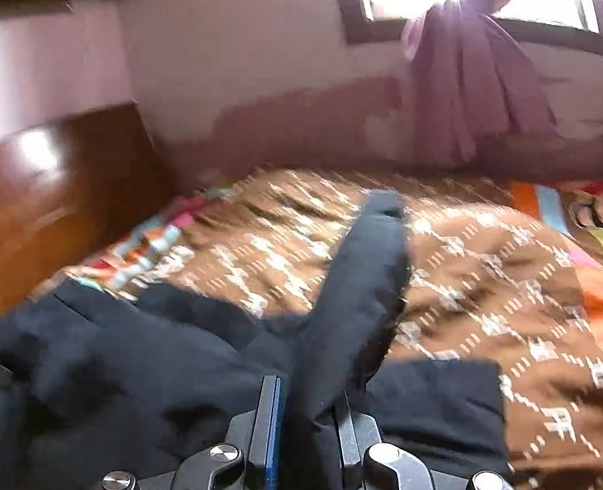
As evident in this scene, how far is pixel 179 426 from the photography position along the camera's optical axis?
0.155 metres

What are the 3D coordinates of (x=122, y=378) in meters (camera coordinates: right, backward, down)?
(-0.103, -0.171, 0.073)

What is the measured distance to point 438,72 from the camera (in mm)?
873

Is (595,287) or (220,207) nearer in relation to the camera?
(595,287)

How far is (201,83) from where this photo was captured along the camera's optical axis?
1212mm

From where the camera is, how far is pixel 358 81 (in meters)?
1.044

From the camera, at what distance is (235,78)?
1169 mm

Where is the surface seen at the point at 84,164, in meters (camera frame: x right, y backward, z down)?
(-0.739, -1.021, -0.304)

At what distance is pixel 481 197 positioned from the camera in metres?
0.782

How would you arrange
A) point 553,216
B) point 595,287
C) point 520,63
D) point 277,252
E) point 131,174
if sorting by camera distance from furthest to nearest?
point 131,174
point 520,63
point 553,216
point 277,252
point 595,287

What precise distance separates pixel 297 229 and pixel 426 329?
373mm

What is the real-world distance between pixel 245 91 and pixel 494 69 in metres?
0.837

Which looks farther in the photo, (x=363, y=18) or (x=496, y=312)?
(x=363, y=18)

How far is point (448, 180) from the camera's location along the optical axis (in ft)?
2.917

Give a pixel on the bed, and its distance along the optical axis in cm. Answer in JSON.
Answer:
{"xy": [548, 323], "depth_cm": 30.4}

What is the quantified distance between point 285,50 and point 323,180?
53.4 cm

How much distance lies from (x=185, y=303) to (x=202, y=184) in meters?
1.216

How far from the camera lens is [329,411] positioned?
0.084 meters
